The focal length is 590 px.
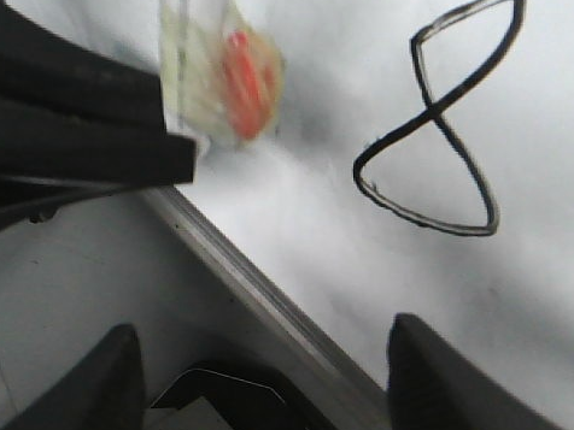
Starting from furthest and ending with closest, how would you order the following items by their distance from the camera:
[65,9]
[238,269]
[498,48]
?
[65,9] → [238,269] → [498,48]

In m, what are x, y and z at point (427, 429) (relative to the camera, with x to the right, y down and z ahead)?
(0.021, 0.032, 0.091)

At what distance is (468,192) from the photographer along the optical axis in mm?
180

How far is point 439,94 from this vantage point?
175 millimetres

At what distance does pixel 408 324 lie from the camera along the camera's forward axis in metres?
0.106

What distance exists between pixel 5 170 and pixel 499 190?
0.459ft

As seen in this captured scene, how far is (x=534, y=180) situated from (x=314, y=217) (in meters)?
0.082

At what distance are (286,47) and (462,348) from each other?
0.119 meters

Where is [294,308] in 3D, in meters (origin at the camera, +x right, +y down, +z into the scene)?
(0.003, 0.039, 0.249)

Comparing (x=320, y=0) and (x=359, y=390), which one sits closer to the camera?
(x=320, y=0)

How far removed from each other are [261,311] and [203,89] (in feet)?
0.448

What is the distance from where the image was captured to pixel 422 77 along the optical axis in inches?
6.95

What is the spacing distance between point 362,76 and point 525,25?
2.02 inches

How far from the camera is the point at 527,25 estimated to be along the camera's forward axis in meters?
0.154

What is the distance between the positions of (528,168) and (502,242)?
0.025 m

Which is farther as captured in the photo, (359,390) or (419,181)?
(359,390)

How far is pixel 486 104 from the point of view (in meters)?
0.168

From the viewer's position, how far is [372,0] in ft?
0.585

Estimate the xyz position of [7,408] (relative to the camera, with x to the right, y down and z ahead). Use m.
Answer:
(-0.224, 0.156, 0.472)

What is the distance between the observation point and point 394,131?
7.44 inches

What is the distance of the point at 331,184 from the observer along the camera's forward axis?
213mm

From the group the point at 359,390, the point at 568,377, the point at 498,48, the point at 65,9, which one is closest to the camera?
the point at 498,48
